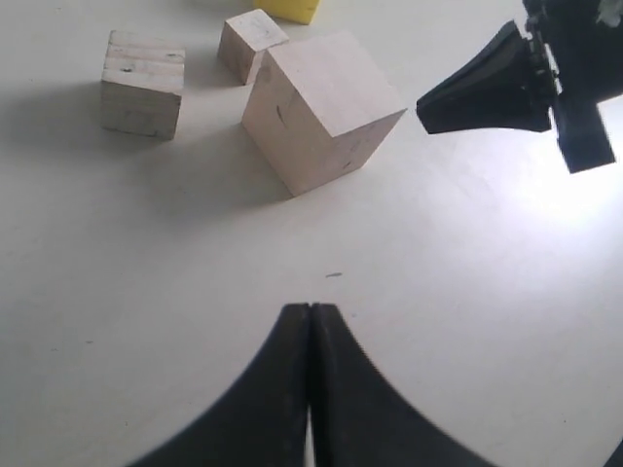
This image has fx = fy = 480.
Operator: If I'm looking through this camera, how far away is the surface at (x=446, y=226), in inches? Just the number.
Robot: 16.4
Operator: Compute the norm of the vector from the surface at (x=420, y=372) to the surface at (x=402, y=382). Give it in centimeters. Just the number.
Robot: 1.7
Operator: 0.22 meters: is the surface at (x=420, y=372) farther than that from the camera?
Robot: yep
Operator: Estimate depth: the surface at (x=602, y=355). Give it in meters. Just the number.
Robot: 0.405
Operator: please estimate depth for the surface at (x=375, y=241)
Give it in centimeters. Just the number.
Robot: 38.1
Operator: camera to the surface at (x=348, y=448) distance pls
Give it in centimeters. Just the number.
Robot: 6.2
